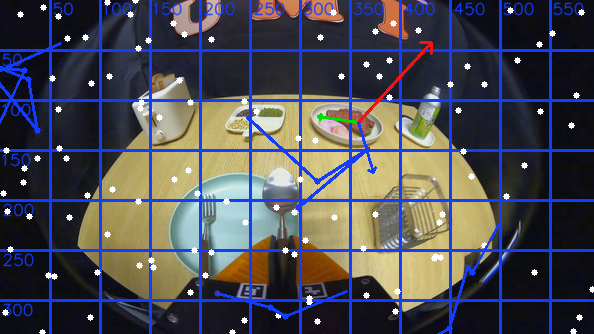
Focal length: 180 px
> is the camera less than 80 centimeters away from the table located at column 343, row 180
yep
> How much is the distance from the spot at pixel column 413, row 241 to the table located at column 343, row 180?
Straight line: 19.2 centimeters.
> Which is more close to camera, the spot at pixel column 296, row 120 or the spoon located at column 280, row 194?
The spoon located at column 280, row 194 is closest.
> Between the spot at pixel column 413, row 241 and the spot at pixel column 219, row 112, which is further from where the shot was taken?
I'd go with the spot at pixel column 219, row 112.
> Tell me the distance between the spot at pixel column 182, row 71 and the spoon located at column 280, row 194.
85.8 centimeters or so.
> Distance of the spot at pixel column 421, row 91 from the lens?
Around 62.3 centimeters.
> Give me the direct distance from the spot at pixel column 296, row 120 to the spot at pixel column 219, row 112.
About 26.8 centimeters.
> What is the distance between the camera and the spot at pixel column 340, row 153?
It's 39.2 centimeters away.
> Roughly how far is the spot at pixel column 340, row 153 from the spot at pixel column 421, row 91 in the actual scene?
Roughly 69.0 centimeters.
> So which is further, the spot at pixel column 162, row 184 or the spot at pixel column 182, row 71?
The spot at pixel column 182, row 71 is the farther one.
